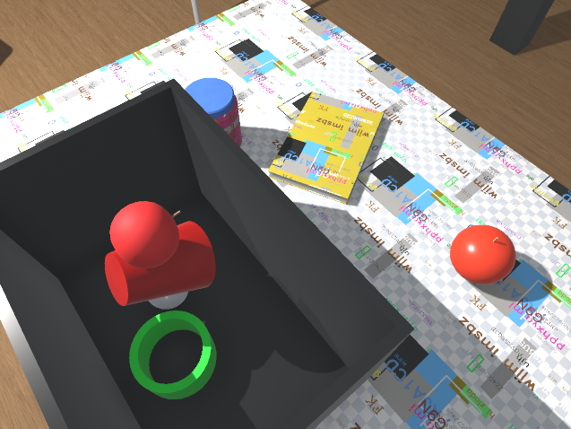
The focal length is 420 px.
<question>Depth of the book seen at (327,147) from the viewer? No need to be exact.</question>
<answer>Somewhere near 70 centimetres.</answer>
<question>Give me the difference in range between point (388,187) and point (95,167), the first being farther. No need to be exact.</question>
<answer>Point (388,187) is 19 centimetres farther back.</answer>
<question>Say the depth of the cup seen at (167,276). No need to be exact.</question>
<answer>Somewhere near 46 centimetres.</answer>
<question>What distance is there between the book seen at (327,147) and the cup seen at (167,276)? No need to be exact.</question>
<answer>roughly 36 centimetres</answer>
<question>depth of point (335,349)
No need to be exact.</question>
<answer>The depth is 53 centimetres.</answer>
